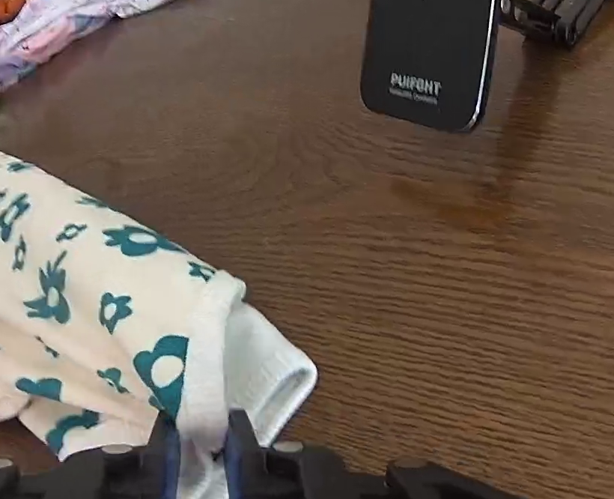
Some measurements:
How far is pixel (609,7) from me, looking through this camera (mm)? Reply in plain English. It's 284 mm away.
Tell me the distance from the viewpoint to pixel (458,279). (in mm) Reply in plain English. About 189 mm.
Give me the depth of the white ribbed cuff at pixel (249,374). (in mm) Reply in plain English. Roughly 160 mm from the viewpoint.
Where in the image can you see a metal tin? This photo doesn't show any metal tin.
